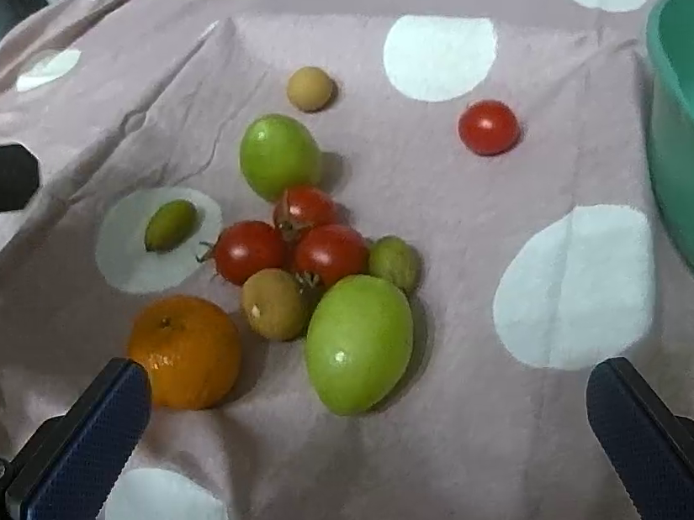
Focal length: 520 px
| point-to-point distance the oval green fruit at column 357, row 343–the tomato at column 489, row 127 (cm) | 13.2 |
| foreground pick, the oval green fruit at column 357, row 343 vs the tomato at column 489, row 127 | oval green fruit |
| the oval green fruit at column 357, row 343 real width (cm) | 3.5 |
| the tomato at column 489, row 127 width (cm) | 2.9 |
